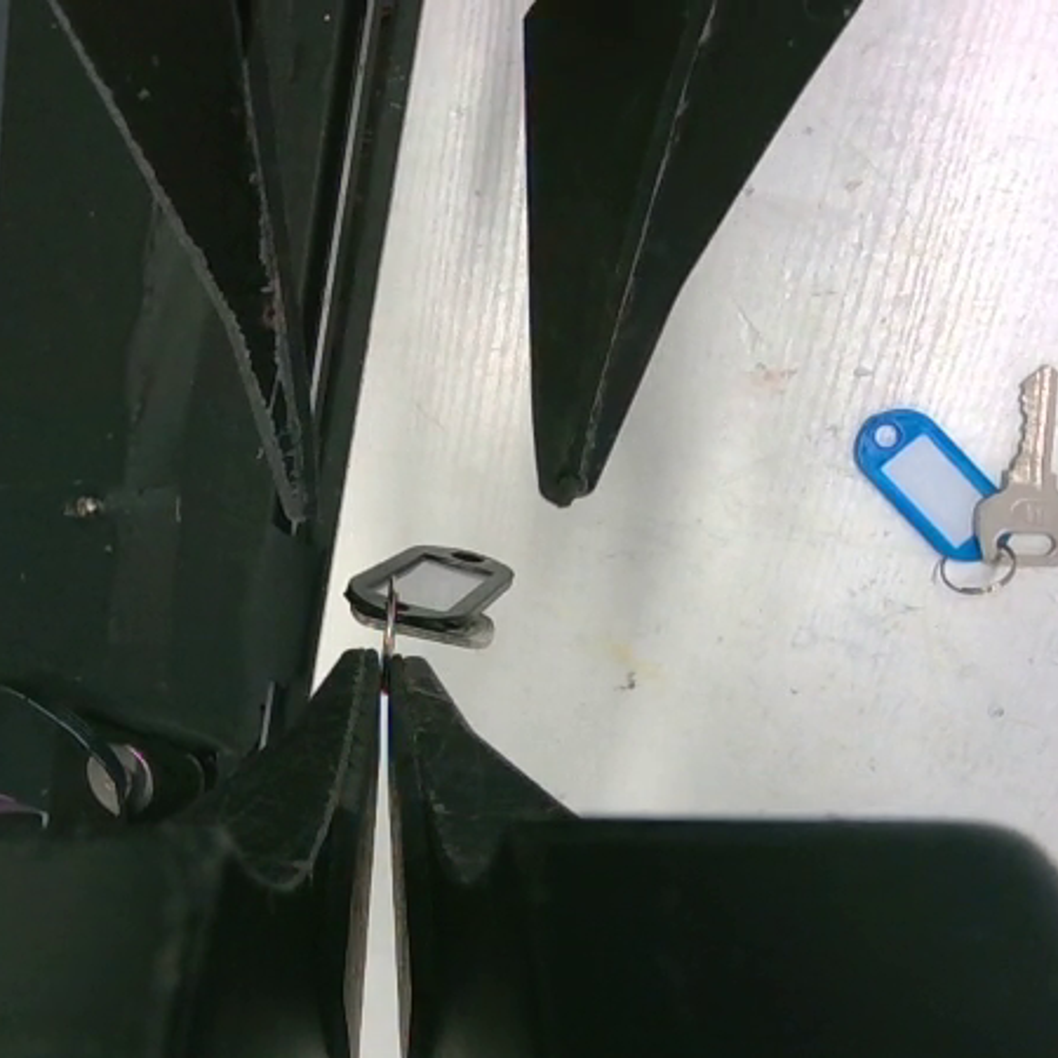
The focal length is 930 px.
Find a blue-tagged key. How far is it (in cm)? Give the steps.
Location: (911, 459)
Endpoints: (868, 419), (971, 522)
Size in pixels = √((971 - 868)² + (522 - 419)²) = 146 px
True size ≈ 3.9 cm
Distance = focal length × true size / size in pixels = 930 × 3.9 / 146 = 24.8 cm
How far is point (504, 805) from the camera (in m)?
0.08
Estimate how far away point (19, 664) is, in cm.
37.6
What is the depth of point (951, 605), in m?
0.26
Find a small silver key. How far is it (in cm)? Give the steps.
Location: (1030, 511)
Endpoints: (1027, 377), (1027, 565)
Size in pixels = 565 - 377 = 188 px
True size ≈ 5.0 cm
Distance = focal length × true size / size in pixels = 930 × 5.0 / 188 = 24.7 cm
